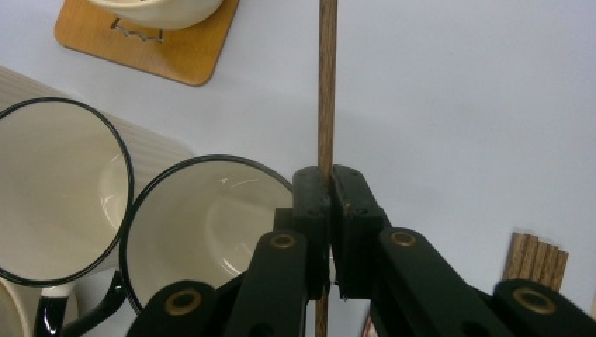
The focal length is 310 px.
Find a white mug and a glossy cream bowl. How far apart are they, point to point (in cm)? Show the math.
White mug: at (82, 157), depth: about 20.3 cm
Glossy cream bowl: at (162, 14), depth: about 18.7 cm
Gap across the image: about 10.7 cm
Depth gap = 20.3 - 18.7 = 1.6 cm
Total distance = sqrt(gap across the image^2 + depth gap^2) = sqrt(10.7^2 + 1.6^2) = 10.8 cm
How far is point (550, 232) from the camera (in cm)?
21.2
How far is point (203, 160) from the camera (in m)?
0.135
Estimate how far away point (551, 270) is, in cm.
20.4
